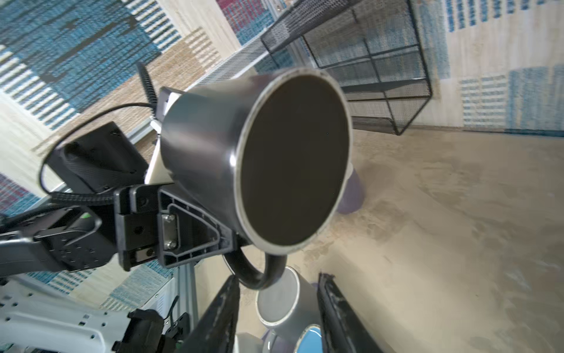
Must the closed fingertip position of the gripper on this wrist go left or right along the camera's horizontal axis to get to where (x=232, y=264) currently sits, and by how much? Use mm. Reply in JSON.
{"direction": "left", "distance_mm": 30}

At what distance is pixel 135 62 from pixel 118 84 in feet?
0.235

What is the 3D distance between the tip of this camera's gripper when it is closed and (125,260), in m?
0.140

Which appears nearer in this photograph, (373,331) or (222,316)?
(222,316)

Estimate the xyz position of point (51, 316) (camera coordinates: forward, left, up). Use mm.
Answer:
(307, 351, -206)

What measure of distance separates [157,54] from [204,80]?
0.441ft

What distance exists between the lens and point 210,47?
0.596 meters

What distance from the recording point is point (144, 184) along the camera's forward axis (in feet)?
0.526

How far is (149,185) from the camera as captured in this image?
161 mm

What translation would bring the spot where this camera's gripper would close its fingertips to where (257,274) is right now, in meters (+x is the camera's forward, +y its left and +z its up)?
(0.033, 0.012, -0.010)

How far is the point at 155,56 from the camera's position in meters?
0.545

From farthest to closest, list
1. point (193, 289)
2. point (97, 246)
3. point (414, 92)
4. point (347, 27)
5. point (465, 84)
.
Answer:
point (193, 289) > point (347, 27) > point (414, 92) > point (465, 84) > point (97, 246)

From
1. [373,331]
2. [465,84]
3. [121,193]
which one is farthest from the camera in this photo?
[465,84]

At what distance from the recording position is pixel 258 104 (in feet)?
0.204

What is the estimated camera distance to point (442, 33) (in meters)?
0.376

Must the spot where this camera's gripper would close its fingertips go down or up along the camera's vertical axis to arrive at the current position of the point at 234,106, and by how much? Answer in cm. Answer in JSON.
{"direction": "up", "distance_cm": 7.2}

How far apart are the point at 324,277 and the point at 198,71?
66.0cm

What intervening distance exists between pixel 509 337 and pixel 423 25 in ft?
1.558

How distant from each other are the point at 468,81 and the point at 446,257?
328 mm

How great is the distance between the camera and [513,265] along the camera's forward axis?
25.1 cm

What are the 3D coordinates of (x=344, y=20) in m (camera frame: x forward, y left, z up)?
(0.504, -0.167, 0.365)

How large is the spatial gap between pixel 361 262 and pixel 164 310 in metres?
0.577

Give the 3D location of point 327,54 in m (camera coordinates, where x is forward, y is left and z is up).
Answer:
(0.610, -0.151, 0.344)

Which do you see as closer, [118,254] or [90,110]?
[118,254]

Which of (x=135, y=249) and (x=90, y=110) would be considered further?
(x=90, y=110)

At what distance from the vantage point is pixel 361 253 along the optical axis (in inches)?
14.65

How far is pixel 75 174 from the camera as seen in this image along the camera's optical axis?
0.606 ft
